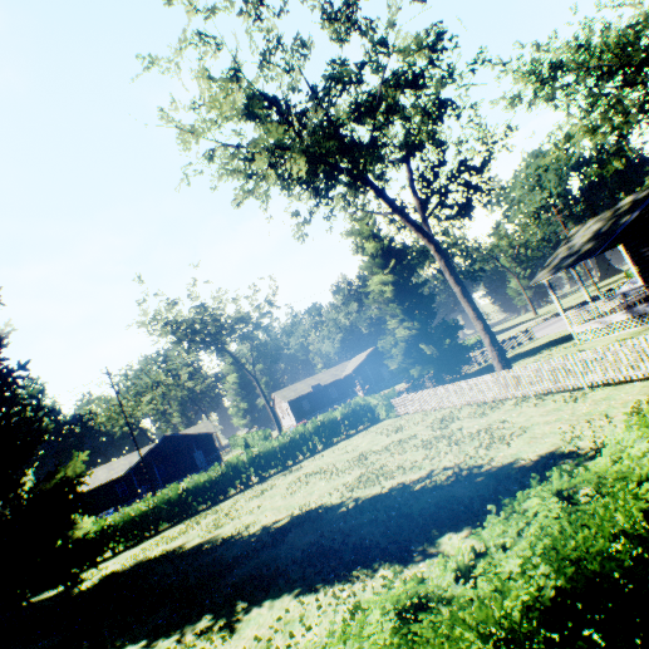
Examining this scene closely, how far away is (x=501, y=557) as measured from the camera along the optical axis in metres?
3.72

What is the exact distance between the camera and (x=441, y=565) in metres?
3.99

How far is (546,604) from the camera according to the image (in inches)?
124

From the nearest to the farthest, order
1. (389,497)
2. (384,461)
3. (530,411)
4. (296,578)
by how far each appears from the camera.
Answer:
(296,578)
(389,497)
(530,411)
(384,461)

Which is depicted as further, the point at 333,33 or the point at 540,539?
the point at 333,33

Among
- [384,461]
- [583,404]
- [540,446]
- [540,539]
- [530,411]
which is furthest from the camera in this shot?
[384,461]

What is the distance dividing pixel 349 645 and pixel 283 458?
81.7ft

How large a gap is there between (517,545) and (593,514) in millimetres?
917

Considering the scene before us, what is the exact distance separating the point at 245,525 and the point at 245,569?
4.87 meters

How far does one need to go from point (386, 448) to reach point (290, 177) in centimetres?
1476

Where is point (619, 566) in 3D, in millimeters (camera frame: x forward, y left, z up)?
(3529, -2619, -2162)

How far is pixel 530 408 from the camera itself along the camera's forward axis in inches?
598

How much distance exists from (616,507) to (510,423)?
1155 cm

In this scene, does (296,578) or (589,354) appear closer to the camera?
(296,578)

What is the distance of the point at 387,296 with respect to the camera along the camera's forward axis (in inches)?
1302

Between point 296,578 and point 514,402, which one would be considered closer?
point 296,578

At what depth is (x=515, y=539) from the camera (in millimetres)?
3954

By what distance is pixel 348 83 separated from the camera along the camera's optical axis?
19019 millimetres

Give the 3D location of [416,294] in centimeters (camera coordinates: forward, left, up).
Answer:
(3338, -747, 238)

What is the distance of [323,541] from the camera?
10.7 meters

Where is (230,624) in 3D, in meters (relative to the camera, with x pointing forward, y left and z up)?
(8.26, 2.04, -6.49)

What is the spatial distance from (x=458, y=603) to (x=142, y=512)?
26.0m

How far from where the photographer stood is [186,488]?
25.1 metres
